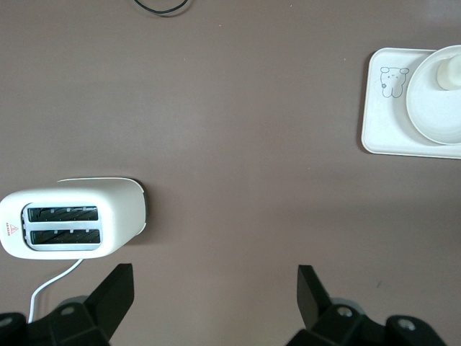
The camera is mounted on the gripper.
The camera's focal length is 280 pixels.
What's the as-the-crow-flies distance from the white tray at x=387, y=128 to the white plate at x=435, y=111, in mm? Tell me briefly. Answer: 106 mm or so.
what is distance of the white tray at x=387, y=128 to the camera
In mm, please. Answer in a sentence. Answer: The depth is 601 mm.
